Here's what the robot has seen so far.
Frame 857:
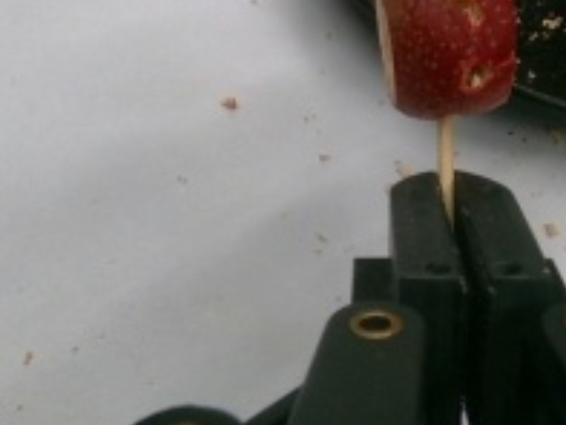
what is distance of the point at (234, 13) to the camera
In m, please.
Roughly 0.207 m.
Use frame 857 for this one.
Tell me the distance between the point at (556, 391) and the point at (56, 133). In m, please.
Roughly 0.149 m.
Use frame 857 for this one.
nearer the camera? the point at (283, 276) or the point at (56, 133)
The point at (283, 276).
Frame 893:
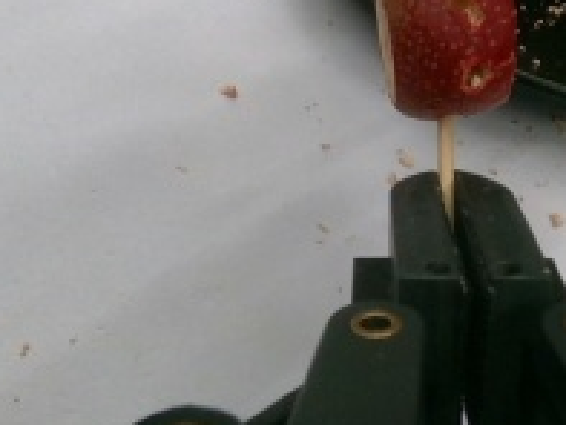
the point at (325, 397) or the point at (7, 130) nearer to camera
The point at (325, 397).
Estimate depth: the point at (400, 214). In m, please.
Roughly 0.093 m.
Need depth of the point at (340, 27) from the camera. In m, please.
Roughly 0.197 m.
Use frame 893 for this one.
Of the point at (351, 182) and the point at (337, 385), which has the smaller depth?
The point at (337, 385).
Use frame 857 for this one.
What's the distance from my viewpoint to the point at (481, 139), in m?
Roughly 0.179 m.
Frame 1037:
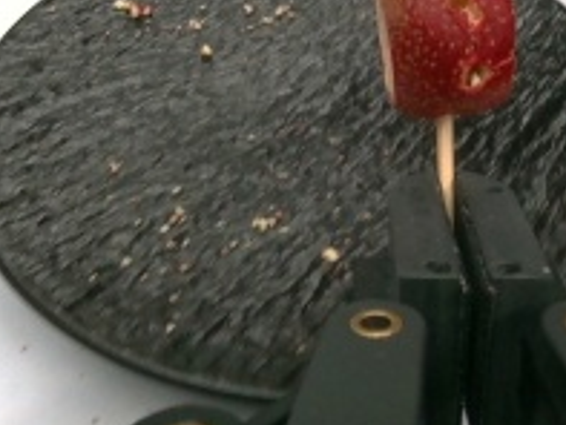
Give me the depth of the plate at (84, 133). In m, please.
Roughly 0.196 m.
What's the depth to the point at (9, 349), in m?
Roughly 0.169 m.
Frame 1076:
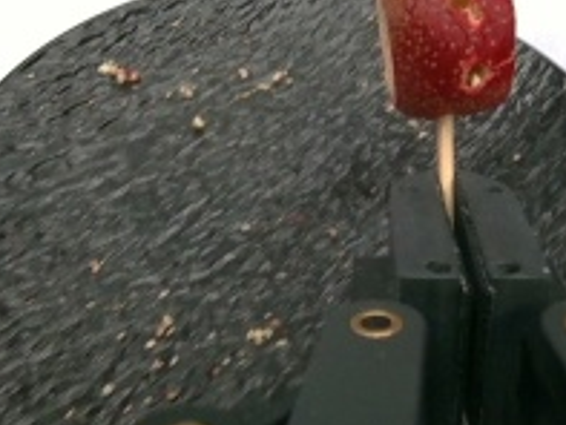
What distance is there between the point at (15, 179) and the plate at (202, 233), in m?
Roughly 0.052 m.
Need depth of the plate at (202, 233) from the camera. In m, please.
Roughly 0.185 m.
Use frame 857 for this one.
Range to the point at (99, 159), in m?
Roughly 0.171 m.
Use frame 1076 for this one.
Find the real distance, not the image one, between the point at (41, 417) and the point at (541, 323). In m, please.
Roughly 0.112 m.
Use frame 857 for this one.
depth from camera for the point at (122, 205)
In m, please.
Roughly 0.163 m.
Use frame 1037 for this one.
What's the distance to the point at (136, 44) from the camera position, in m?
Roughly 0.223 m.
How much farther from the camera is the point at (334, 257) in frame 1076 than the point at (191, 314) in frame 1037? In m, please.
0.030 m.
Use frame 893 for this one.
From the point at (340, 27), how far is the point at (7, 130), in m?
Roughly 0.100 m.
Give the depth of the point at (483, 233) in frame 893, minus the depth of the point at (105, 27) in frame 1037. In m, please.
-0.141 m.
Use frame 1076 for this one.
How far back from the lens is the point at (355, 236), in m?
Roughly 0.188 m.
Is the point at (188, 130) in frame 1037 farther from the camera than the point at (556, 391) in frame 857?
Yes.
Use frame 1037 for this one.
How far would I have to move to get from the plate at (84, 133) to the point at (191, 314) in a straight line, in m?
Roughly 0.074 m.
